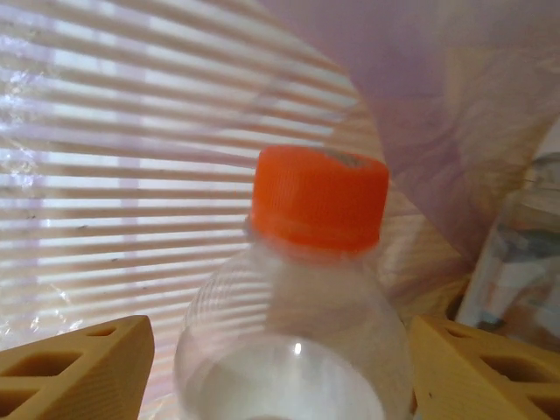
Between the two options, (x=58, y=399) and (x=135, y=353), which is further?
(x=135, y=353)

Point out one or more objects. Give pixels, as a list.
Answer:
- orange-capped bottle (319, 197)

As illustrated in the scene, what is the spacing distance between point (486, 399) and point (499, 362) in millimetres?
14

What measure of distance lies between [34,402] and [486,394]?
0.252 ft

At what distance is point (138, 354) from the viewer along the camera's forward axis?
0.087 m

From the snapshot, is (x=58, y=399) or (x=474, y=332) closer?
(x=58, y=399)

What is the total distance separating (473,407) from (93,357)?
0.247 ft

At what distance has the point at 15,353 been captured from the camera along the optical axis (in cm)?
7.1

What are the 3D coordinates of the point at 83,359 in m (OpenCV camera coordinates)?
(-0.039, 0.030, 0.068)

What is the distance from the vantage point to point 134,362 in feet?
0.278

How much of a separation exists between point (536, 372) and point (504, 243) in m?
0.101

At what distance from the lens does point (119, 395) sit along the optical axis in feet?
0.255

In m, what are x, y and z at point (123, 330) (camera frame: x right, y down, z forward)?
(-0.037, 0.029, 0.081)

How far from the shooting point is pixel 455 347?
0.239 feet

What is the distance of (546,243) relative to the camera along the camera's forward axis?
145mm

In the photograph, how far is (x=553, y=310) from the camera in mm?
140

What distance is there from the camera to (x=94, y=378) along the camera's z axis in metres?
0.068
